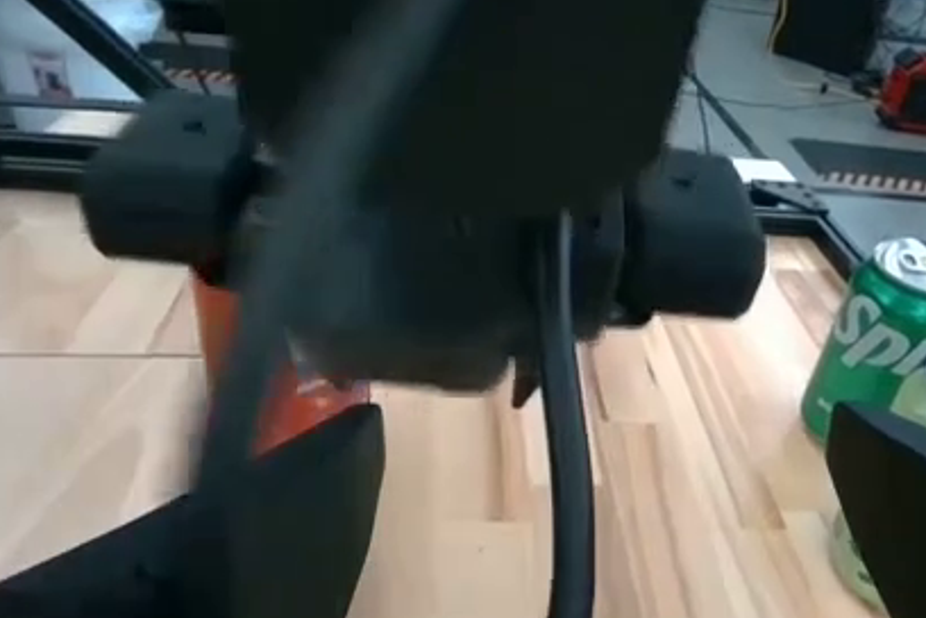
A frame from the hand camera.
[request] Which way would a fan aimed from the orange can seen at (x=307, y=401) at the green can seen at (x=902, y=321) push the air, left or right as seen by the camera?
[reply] Right.
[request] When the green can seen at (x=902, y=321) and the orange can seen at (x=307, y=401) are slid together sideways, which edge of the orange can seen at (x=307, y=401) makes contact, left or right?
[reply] Right.
